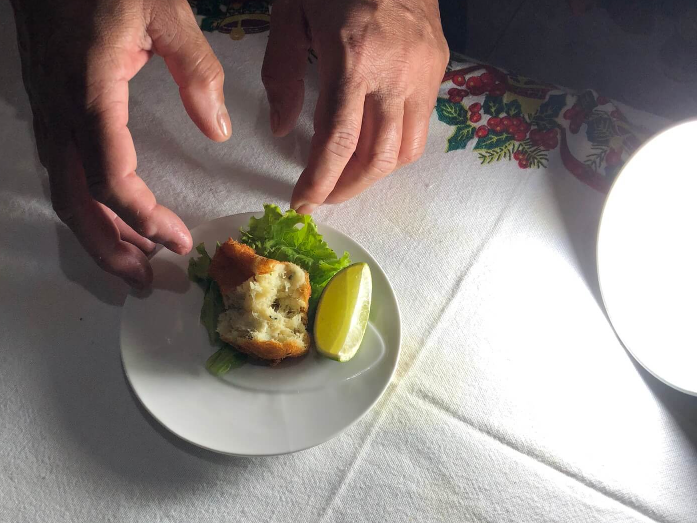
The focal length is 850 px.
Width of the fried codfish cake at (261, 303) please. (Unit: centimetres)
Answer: 5.6 cm
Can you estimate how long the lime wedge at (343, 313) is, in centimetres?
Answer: 5.2 cm
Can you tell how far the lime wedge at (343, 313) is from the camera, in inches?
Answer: 17.3 in
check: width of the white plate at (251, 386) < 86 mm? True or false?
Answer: false
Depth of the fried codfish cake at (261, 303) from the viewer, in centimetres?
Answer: 44.6 cm
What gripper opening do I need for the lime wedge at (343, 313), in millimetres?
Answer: 27 mm
